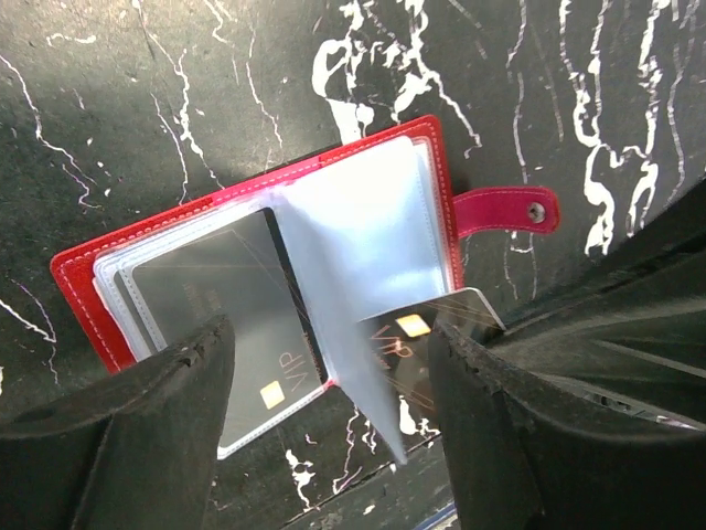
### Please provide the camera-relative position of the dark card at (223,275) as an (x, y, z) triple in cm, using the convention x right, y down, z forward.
(-4.1, 0.2, 17.1)

